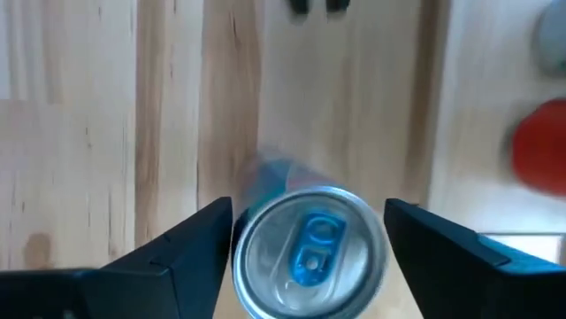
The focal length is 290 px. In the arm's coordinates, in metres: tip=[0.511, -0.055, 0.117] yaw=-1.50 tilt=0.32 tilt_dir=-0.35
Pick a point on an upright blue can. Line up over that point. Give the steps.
Upright blue can: at (308, 252)
Spot straight below the gripper: (315, 209)
Gap right in the picture ≈ -0.005 m
Gap up in the picture ≈ -0.013 m
Picture right, in the arm's axes = (cos(yaw), sin(yaw)) = (cos(-1.50), sin(-1.50)) = (0.071, -0.997)
Picture up, in the arm's axes = (-sin(yaw), cos(yaw)) = (0.997, 0.071)
Move = gap right * picture right + gap up * picture up = -0.005 * (0.071, -0.997) + (-0.013) * (0.997, 0.071) = (-0.013, 0.004) m
Goal = tip + move = (0.511, -0.055) + (-0.013, 0.004) = (0.498, -0.051) m
Length of the move = sqrt((-0.013)^2 + 0.004^2) = 0.014 m
Lined up to begin with (within 0.02 m)? 0.014 < 0.02, so yes
